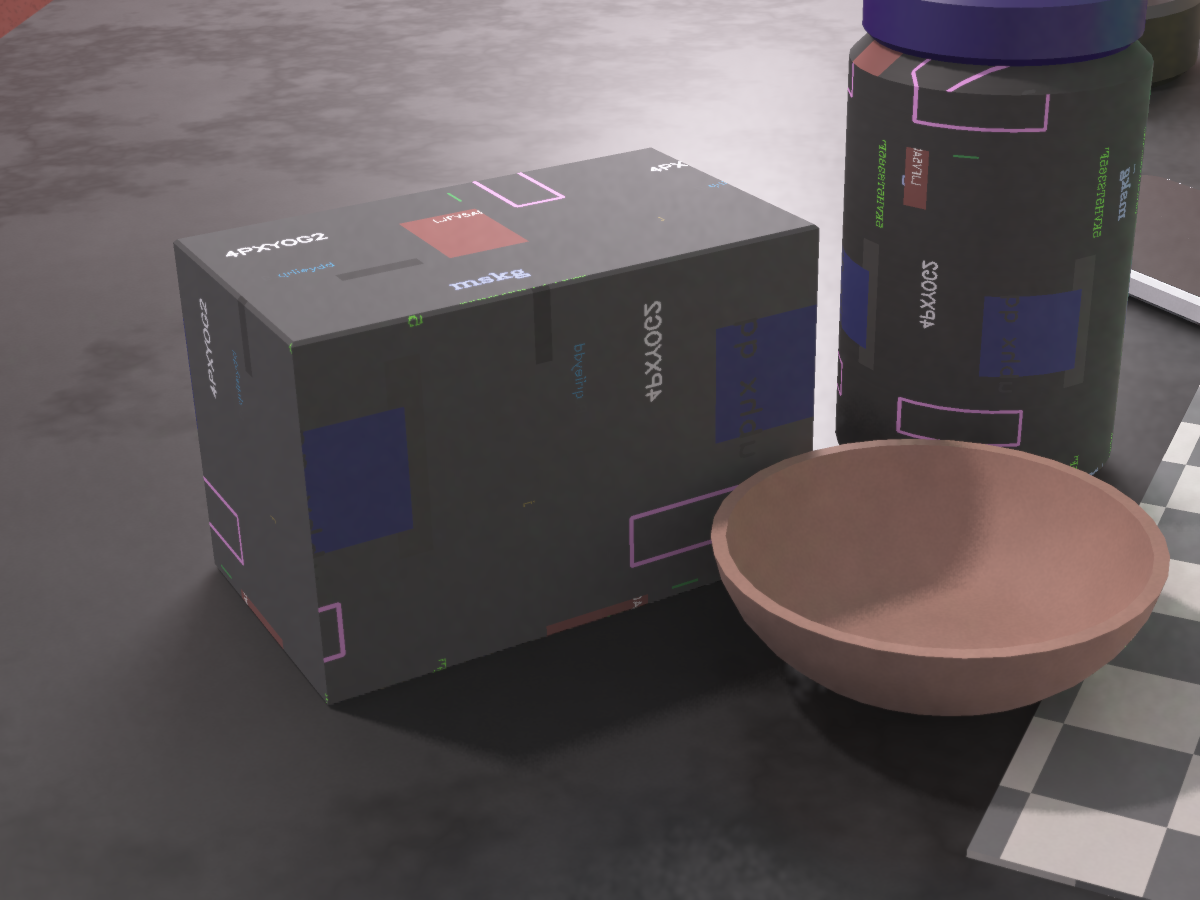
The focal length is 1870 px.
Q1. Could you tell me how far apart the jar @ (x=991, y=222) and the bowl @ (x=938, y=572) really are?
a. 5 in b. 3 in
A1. b.

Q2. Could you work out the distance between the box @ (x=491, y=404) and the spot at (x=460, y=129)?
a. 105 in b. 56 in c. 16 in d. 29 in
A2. c.

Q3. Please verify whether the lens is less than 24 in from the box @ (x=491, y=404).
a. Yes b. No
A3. a.

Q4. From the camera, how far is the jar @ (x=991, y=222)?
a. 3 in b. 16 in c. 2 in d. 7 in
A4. b.

